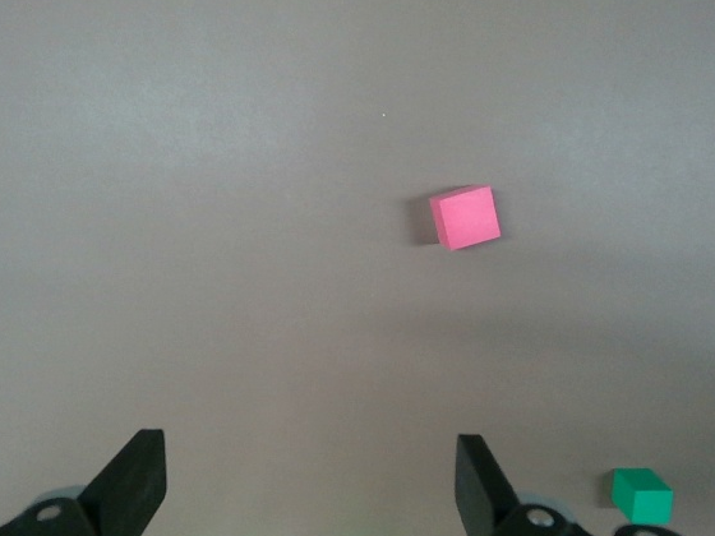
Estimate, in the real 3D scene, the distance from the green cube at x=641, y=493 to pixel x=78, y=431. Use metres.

0.753 m

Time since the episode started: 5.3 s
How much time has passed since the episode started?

5.3 s

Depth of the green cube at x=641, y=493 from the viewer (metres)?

0.641 m

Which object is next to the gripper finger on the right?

The green cube

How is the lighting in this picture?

The lighting is soft and somewhat dim, with faint shadows on the surface.

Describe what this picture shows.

A pink cube and a green cube sit on a plain grey surface, with two black gripper fingers visible at the bottom edge.

